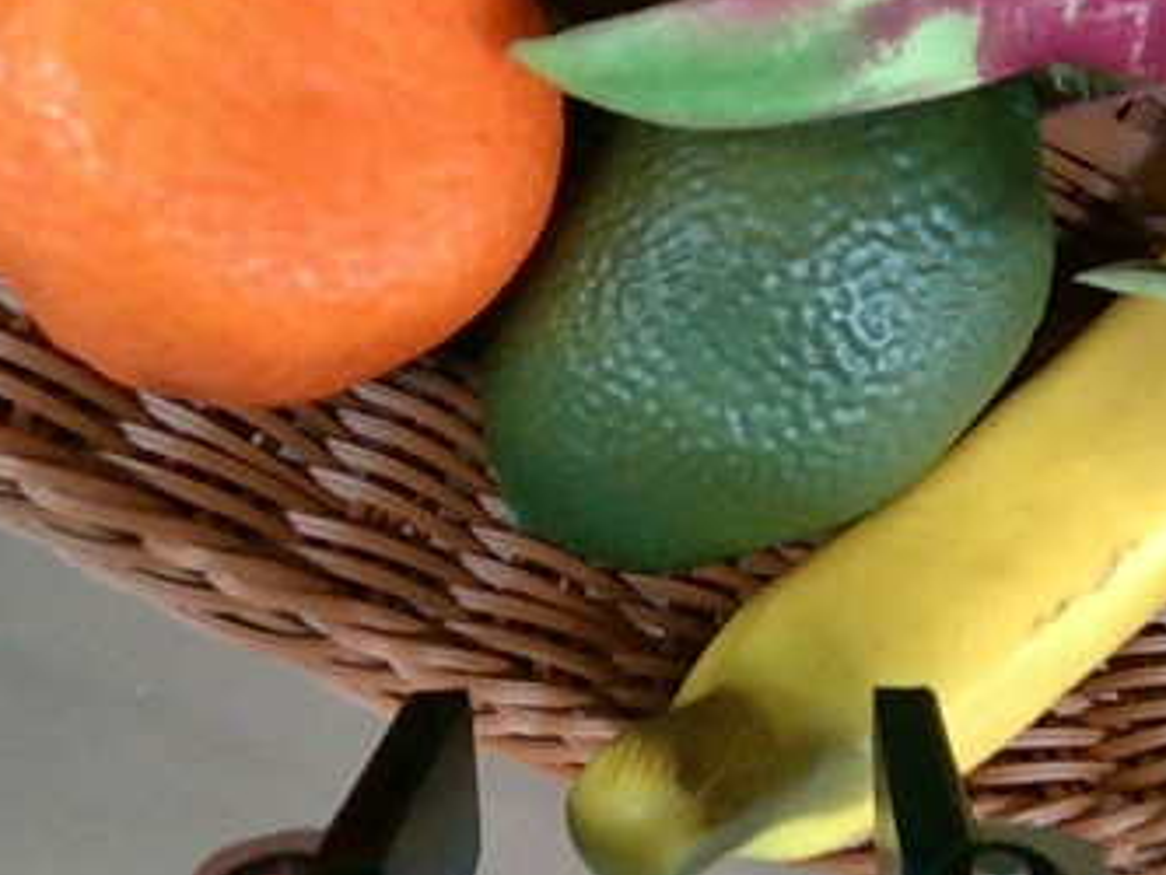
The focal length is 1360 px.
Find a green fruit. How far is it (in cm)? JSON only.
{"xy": [747, 330], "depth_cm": 16.1}
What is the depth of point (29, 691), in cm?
24.7
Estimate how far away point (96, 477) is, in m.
0.173
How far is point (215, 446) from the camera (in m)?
0.185
